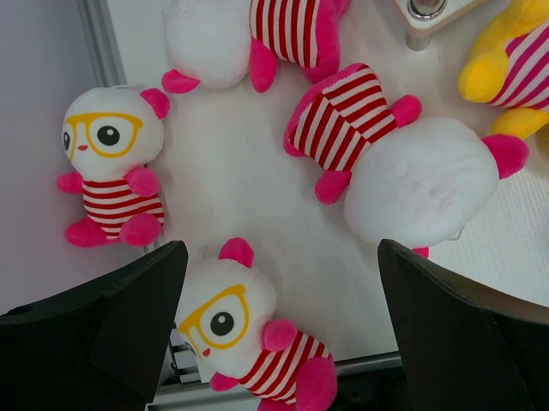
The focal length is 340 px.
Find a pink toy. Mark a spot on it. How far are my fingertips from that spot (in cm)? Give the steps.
Where the fingertips would meet: pixel (281, 249), depth ≈ 14.9 cm
Pink toy: pixel (113, 130), depth ≈ 34.1 cm
Ahead = object depth - fingertip depth = 34.1 - 14.9 = 19.2 cm
Right of the fingertips ≈ -17.0 cm
Down from the fingertips ≈ -9.7 cm
Distance = √(ahead² + right² + down²) = √(19.2² + (-17.0)² + (-9.7)²) = 27.4 cm
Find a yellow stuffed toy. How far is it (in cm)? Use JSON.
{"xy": [506, 73], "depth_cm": 26.2}
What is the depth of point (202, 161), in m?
0.399
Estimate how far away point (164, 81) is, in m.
0.343
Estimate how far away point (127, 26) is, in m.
0.428
